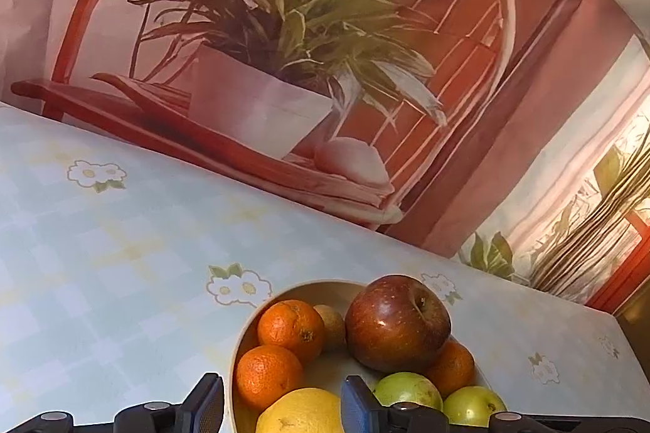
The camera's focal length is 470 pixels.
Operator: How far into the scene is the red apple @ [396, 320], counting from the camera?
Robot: 26.2 cm.
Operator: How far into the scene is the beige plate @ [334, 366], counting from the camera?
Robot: 28.3 cm.
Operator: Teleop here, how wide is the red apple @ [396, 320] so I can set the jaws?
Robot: 6.0 cm.
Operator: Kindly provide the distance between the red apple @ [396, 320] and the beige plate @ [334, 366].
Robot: 4.9 cm.
